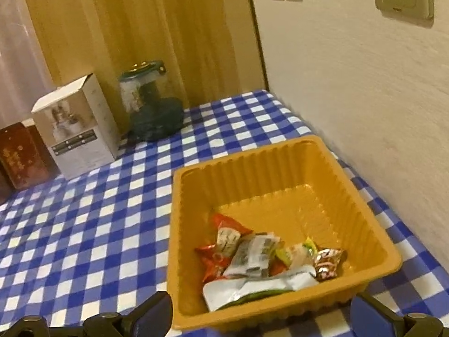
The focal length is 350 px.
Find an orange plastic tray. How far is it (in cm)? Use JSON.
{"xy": [292, 191], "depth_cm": 50.1}
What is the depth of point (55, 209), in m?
0.612
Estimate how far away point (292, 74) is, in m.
0.651
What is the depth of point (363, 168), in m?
0.481
